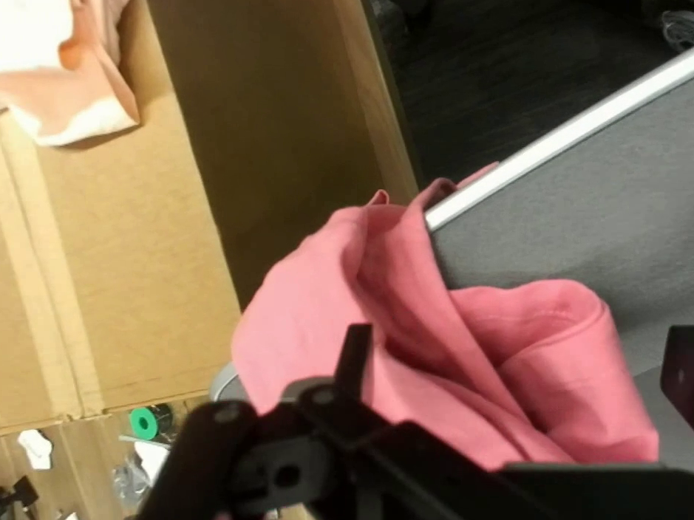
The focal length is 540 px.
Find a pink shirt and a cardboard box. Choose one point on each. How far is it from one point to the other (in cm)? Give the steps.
Pink shirt: at (496, 366), depth ≈ 20.6 cm
Cardboard box: at (118, 233), depth ≈ 38.5 cm
Gap in the image plane ≈ 25.0 cm
Depth gap = 38.5 − 20.6 = 17.9 cm
Straight-line distance = √(gap in the image plane² + depth gap²) = √(25.0² + 17.9²) = 30.7 cm
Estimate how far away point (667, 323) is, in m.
0.20
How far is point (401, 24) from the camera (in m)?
1.31
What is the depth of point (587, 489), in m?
0.09
